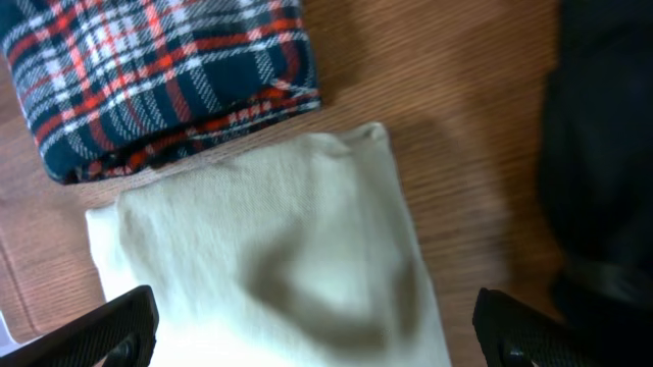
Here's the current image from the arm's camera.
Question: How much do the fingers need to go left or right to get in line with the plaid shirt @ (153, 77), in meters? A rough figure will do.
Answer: It comes to 0.07 meters left.

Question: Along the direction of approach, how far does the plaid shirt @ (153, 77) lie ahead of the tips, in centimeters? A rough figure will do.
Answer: Looks like 7 centimeters.

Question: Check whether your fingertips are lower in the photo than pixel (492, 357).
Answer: No.

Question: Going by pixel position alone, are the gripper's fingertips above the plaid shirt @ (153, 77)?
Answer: No.

